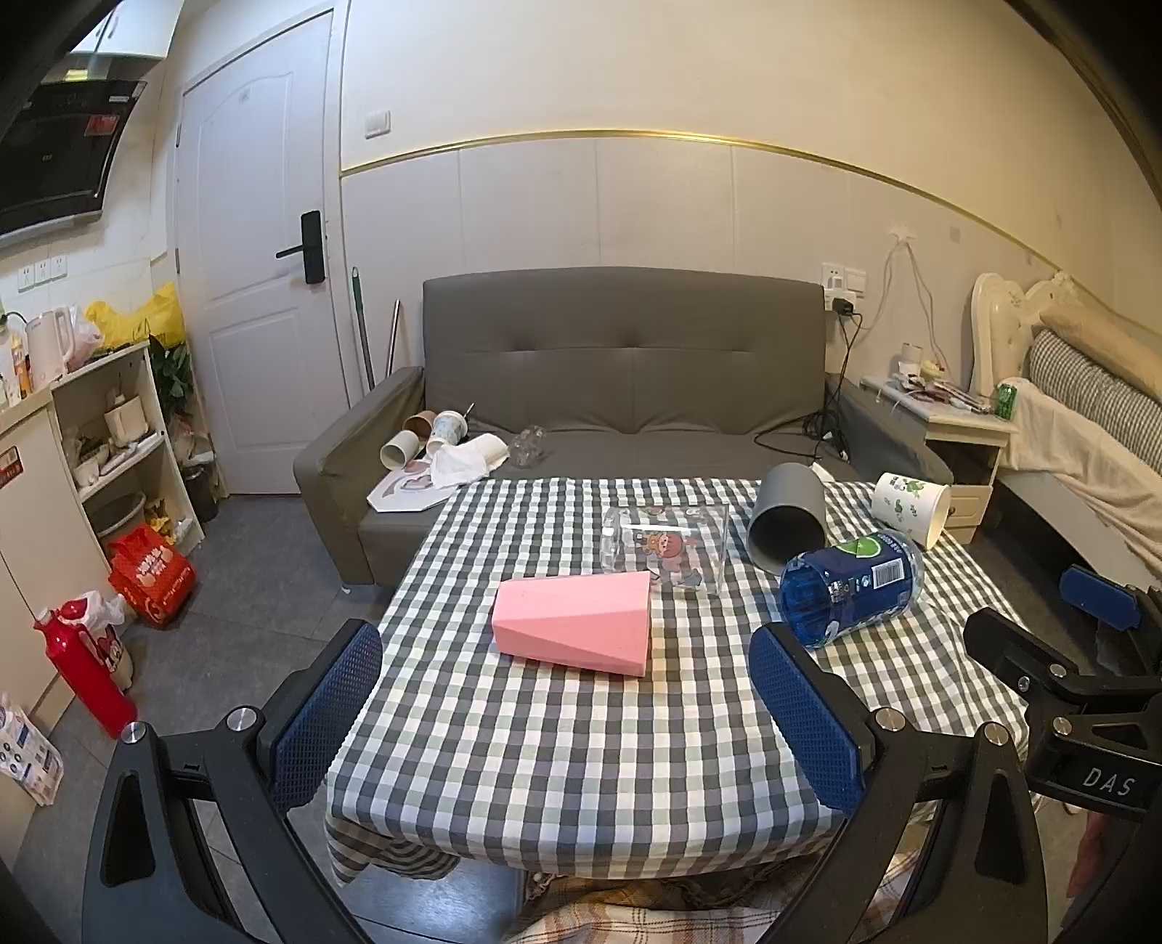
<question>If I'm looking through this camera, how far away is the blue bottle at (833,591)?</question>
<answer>About 24.9 cm.</answer>
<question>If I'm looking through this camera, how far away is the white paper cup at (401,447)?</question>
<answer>About 104.3 cm.</answer>
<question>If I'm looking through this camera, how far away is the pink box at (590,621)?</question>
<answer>About 25.6 cm.</answer>
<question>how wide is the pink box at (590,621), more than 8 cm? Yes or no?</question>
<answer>No.</answer>
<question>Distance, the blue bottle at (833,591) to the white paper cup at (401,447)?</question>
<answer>About 99.6 cm.</answer>
